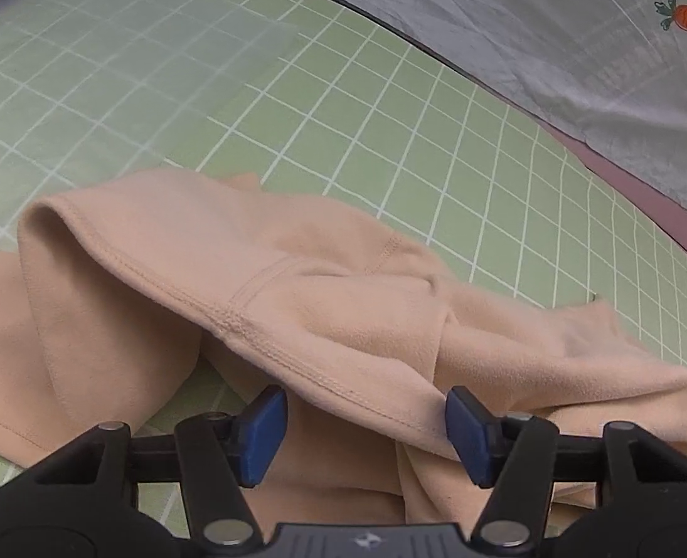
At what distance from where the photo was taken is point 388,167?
13.06 inches

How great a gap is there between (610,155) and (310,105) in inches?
13.18

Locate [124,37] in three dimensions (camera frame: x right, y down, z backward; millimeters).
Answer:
(-171, -187, -299)

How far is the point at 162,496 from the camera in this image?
0.188 metres

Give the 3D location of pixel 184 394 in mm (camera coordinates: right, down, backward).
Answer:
(-76, 54, -209)

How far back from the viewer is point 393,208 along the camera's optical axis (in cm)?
31.7

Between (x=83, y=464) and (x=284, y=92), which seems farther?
(x=284, y=92)

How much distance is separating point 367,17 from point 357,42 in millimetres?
56

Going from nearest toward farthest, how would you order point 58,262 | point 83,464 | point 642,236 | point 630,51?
point 83,464 → point 58,262 → point 630,51 → point 642,236

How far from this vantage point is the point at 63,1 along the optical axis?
0.294 m

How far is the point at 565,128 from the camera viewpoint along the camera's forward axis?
1.427ft

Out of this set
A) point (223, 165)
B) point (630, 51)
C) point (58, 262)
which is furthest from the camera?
point (630, 51)

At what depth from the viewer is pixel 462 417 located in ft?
0.385

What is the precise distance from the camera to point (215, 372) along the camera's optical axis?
21.8 centimetres

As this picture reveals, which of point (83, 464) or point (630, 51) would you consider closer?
point (83, 464)

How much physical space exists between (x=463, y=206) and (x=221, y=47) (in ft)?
0.748

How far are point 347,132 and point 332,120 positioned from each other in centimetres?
1.5

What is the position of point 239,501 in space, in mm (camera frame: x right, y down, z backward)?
(-17, 35, -66)

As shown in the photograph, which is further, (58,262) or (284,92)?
(284,92)

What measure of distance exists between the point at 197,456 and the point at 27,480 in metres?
0.034

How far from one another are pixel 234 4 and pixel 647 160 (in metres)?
0.461

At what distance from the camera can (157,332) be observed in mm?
163

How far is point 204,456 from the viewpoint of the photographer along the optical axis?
81mm
